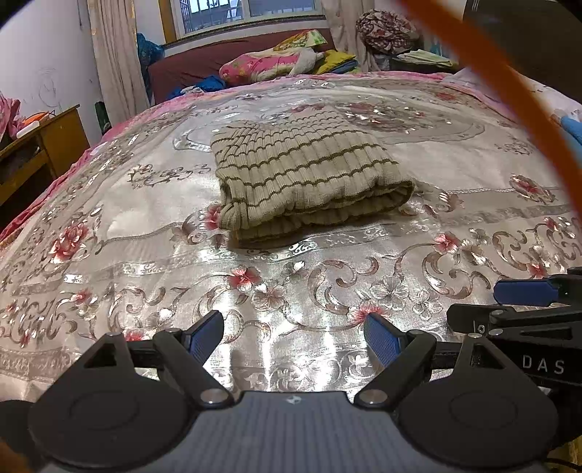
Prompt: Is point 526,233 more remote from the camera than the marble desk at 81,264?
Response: I can't find the marble desk in this picture.

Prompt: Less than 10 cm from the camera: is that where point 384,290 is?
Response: no

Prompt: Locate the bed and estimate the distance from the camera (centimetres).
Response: 109,203, 34.8 cm

